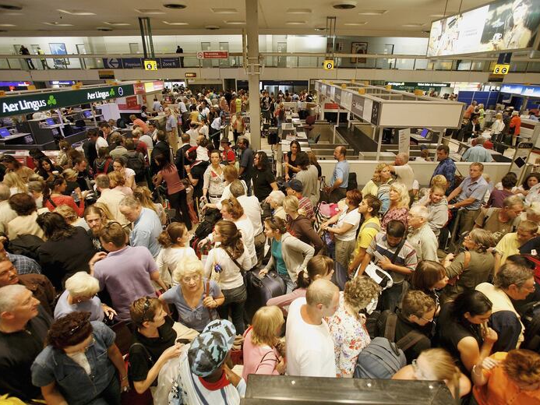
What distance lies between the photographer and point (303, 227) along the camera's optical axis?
3100 millimetres

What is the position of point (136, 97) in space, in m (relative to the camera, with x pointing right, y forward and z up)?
(-6.15, 13.53, 4.87)

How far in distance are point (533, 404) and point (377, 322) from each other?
971 millimetres

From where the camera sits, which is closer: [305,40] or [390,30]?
[390,30]

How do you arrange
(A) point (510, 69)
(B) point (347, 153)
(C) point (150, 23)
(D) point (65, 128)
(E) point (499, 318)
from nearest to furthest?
(E) point (499, 318) < (B) point (347, 153) < (D) point (65, 128) < (C) point (150, 23) < (A) point (510, 69)

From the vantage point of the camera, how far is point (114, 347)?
1960 millimetres

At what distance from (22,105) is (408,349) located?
7.64 m

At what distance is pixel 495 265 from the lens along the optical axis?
2.80 m

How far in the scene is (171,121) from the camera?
1099 centimetres

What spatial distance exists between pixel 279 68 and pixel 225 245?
16.0 meters

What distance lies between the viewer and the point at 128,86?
11.1 metres

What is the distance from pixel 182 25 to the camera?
1530cm

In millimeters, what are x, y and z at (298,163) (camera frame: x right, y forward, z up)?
(470, 4631, 632)

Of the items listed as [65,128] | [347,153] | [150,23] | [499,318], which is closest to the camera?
[499,318]

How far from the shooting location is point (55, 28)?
15999mm

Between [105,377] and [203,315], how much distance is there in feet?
2.47

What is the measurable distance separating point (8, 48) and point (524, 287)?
30.0 metres

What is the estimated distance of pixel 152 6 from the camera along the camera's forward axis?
10.2 m

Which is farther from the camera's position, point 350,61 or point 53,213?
point 350,61

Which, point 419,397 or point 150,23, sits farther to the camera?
point 150,23

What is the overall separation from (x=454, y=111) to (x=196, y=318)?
590 centimetres

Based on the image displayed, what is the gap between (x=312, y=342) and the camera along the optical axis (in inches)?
66.2

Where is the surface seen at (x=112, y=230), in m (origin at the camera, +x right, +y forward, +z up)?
(-1.32, 2.46, -0.23)
